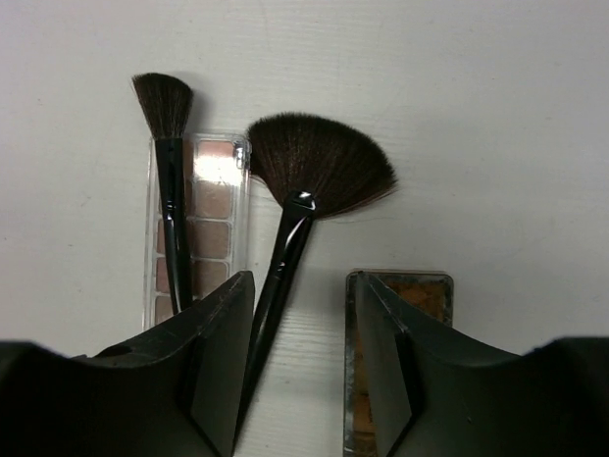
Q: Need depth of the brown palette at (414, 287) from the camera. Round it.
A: 19 cm.
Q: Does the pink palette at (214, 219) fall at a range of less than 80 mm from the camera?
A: No.
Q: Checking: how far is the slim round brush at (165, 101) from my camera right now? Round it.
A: 19 cm.
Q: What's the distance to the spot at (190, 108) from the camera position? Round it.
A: 20 cm.
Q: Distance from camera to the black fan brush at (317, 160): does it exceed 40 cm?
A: No.
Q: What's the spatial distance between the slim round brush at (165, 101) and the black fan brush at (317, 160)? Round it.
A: 8 cm.
